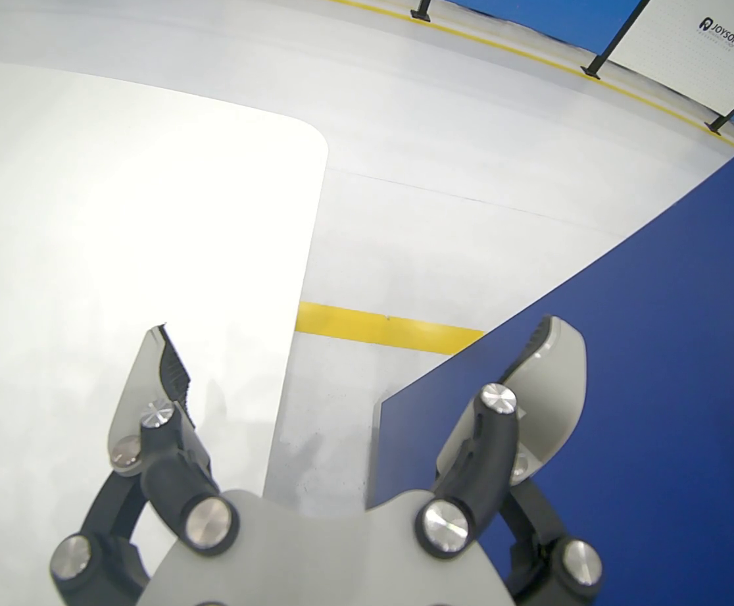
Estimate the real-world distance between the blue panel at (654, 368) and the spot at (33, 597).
35.5 cm
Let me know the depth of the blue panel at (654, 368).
18.4 cm
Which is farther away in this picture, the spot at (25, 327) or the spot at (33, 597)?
the spot at (25, 327)
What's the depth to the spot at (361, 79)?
152.2 cm
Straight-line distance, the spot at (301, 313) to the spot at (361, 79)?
130.7 cm
